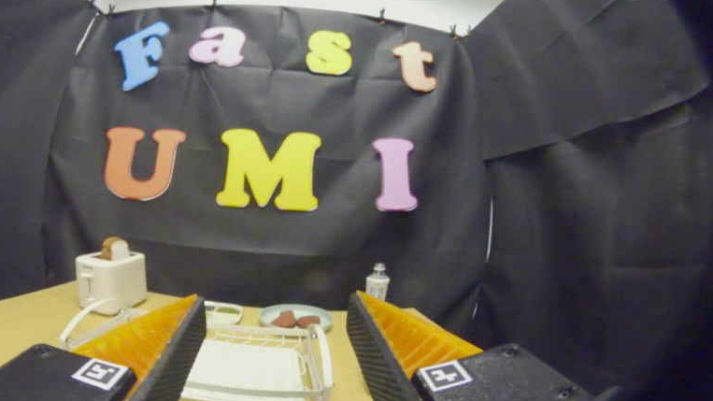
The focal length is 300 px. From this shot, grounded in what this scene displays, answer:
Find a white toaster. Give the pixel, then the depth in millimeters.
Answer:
(110, 277), 486 millimeters

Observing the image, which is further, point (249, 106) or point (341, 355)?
point (249, 106)

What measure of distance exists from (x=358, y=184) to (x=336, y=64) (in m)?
0.562

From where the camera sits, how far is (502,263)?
104.6 cm

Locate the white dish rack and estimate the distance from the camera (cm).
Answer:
(261, 367), 43.5 cm

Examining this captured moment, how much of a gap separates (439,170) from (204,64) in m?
1.036

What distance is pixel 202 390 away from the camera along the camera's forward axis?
302mm

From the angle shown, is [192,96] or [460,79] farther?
[460,79]

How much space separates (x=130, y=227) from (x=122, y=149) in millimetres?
326

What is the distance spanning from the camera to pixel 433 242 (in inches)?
44.27

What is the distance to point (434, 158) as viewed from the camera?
3.852ft

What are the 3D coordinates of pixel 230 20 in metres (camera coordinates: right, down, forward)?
(-0.483, -0.881, 0.971)

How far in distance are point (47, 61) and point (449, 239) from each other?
69.37 inches

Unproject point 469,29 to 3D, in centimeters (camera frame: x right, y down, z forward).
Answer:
(68.2, -99.9, 127.8)

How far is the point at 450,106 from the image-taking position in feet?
4.017

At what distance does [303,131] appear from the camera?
1036 mm

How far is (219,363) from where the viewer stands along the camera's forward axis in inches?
16.17

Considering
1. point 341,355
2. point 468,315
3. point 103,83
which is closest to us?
point 341,355

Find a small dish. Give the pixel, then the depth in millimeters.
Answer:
(222, 312), 689 millimeters

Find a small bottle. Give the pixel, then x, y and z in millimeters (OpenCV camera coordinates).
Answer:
(377, 282), at (61, 242, 755)

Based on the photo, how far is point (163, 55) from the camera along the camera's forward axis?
868mm
